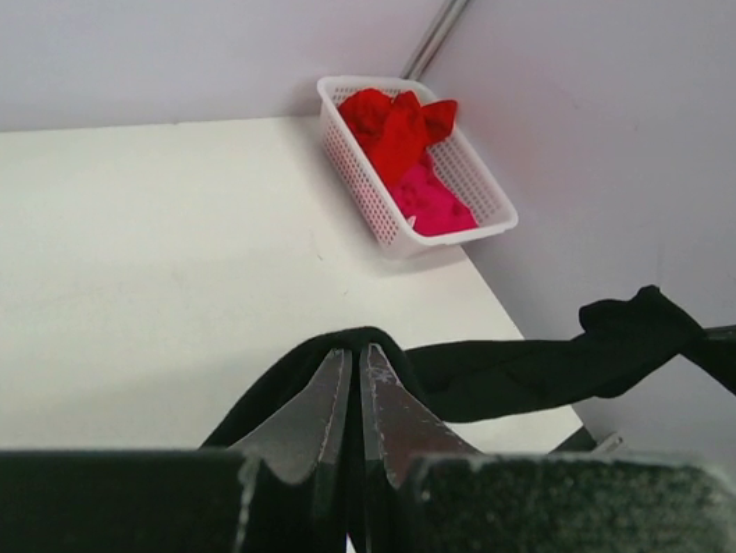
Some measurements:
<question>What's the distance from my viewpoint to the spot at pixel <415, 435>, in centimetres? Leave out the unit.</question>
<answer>8.3</answer>
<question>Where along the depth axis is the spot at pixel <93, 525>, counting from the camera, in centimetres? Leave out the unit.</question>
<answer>3.1</answer>
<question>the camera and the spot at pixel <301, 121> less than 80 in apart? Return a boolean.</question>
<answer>true</answer>
